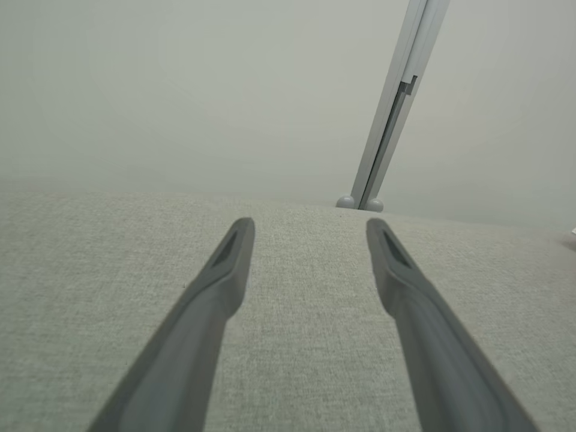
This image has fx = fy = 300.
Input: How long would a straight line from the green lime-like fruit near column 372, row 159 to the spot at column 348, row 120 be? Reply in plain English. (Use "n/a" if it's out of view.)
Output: n/a
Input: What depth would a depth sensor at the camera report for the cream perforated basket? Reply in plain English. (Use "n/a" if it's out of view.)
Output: n/a
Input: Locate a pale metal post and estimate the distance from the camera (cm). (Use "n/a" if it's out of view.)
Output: column 397, row 102, 54.9 cm
